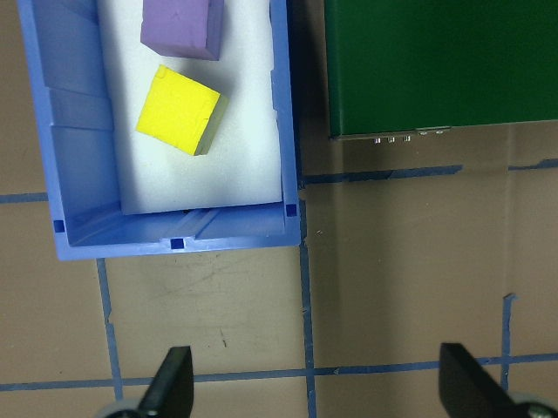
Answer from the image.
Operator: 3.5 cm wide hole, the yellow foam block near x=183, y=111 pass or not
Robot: no
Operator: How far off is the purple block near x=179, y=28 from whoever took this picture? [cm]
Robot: 34.1 cm
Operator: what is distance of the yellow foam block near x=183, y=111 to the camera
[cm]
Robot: 35.4 cm
